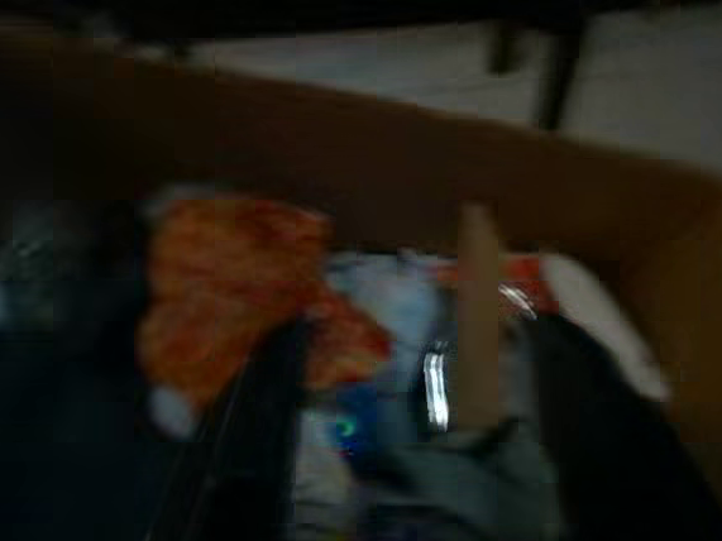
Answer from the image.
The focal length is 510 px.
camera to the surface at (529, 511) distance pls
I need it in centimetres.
24.9 centimetres

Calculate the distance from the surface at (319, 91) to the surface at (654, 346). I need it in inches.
9.4 inches

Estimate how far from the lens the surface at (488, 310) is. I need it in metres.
0.296 metres

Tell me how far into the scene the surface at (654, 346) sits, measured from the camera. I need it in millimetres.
295 millimetres

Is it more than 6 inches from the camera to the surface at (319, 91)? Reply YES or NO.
YES

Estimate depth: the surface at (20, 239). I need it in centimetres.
37.7 centimetres

